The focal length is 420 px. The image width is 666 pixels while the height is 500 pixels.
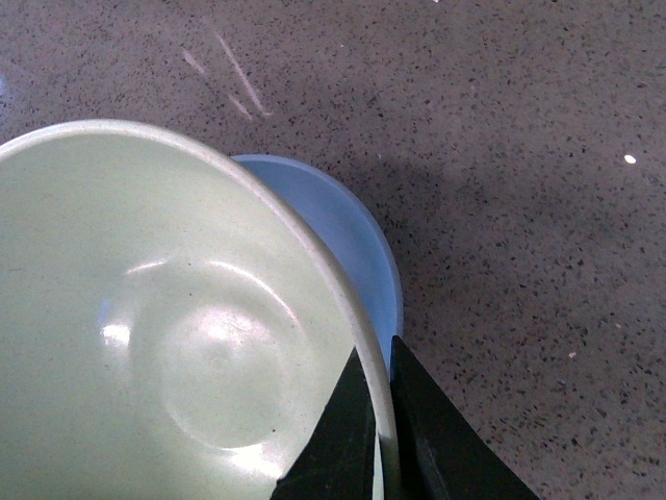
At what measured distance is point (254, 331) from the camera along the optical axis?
0.138 metres

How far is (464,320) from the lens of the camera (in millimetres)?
199

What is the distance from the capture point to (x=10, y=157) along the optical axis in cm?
9.5

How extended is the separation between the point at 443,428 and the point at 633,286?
164 millimetres

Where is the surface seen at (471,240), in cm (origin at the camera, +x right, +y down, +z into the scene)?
(6.9, -0.7, 20.6)

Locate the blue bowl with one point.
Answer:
[355, 251]

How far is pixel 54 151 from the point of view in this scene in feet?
0.310

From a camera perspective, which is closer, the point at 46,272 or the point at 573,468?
the point at 46,272

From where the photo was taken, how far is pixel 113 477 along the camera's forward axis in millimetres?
138

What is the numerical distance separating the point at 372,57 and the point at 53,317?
0.205 meters

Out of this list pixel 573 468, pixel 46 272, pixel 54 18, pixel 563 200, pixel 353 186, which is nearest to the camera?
pixel 46 272

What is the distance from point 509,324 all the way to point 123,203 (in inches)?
6.65

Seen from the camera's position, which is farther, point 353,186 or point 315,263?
point 353,186

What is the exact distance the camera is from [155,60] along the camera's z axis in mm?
278

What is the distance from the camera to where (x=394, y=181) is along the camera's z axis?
22.1 centimetres

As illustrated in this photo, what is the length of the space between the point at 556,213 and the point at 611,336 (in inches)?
2.41

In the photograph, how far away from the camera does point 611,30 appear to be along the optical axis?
0.208 metres

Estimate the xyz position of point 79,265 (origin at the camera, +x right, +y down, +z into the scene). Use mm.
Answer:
(-83, 3, 134)
